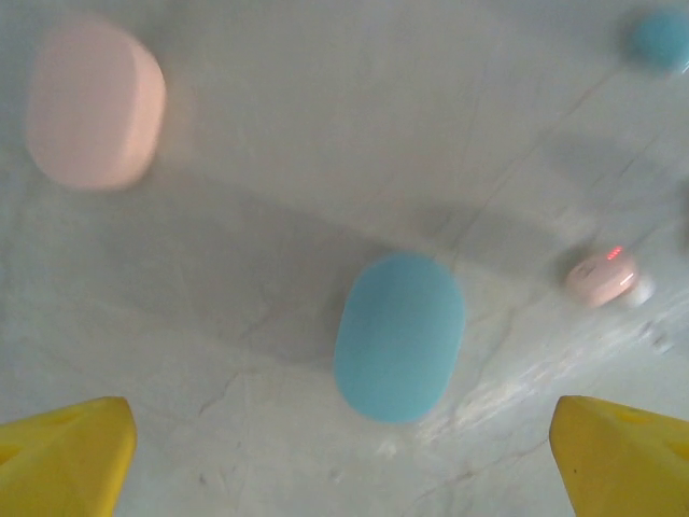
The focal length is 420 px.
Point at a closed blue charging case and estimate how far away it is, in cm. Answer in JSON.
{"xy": [398, 336], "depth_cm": 14.4}
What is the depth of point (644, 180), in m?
0.148
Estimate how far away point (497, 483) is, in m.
0.169
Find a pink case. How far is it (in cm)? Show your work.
Location: (95, 102)
Edge pixels: (86, 189), (105, 21)
Apparent size = sqrt((105 - 86)**2 + (189 - 21)**2) = 169 px
True size ~ 5.8 cm
Depth = focal length * true size / apparent size = 420 * 5.8 / 169 = 14.4 cm
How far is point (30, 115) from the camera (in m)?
0.149
